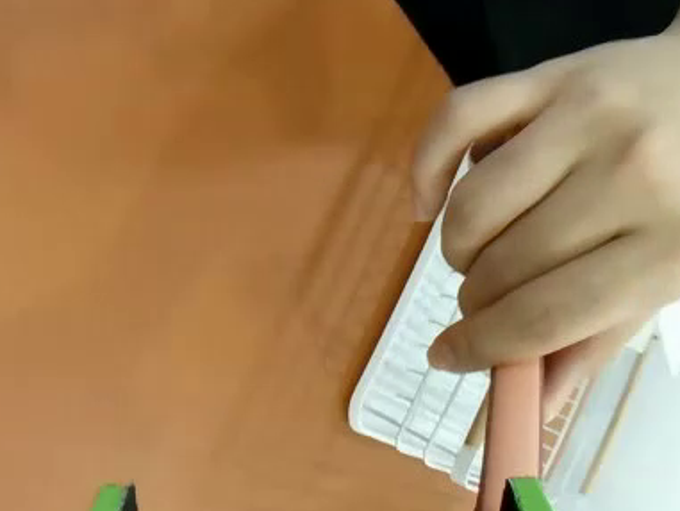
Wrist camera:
Of point column 388, row 399 and point column 659, row 442, is the latter farther from the camera? Answer yes or no. yes
Of point column 384, row 272 and point column 27, row 477, is the latter farther from the camera? Answer yes or no. no
Of point column 370, row 492 and point column 266, row 249, is the latter farther from the camera? Answer yes or no. no
Give the depth of point column 56, row 295 relative to the camera. 13.7 in
From point column 370, row 492, how far is point column 384, row 272? 9.4 in
